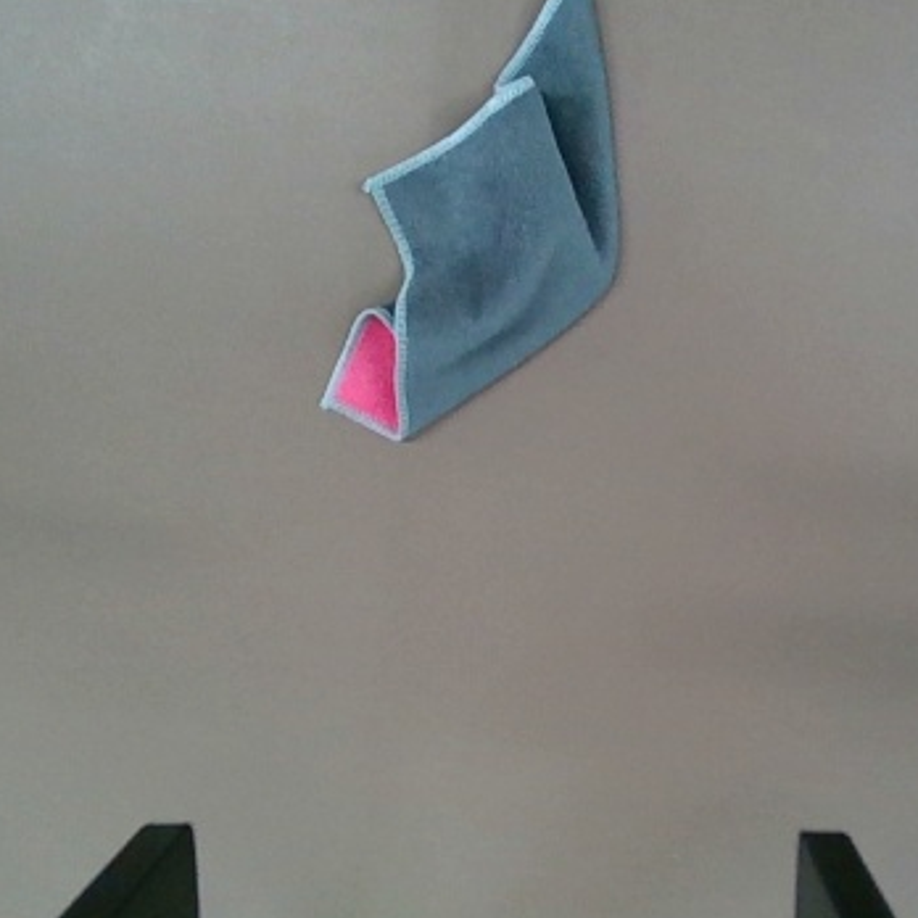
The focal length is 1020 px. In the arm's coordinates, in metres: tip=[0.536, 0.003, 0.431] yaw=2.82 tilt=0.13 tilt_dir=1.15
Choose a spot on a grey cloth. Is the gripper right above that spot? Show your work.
Grey cloth: pixel (499, 214)
Where the gripper would land: (557, 399)
Gap right in the image ≈ -0.028 m
Gap up in the image ≈ 0.102 m
Image right, in the arm's axes = (cos(yaw), sin(yaw)) = (cos(2.82), sin(2.82)) = (-0.949, 0.316)
Image up, in the arm's axes = (-sin(yaw), cos(yaw)) = (-0.316, -0.949)
Move = gap right · image right + gap up · image up = -0.028 · (-0.949, 0.316) + 0.102 · (-0.316, -0.949) = (-0.006, -0.106) m
New position = tip + move = (0.536, 0.003) + (-0.006, -0.106) = (0.530, -0.103) m
Distance to move = √((-0.006)² + (-0.106)²) = 0.106 m
Lined up (within 0.02 m)? 0.106 ≥ 0.02, so no
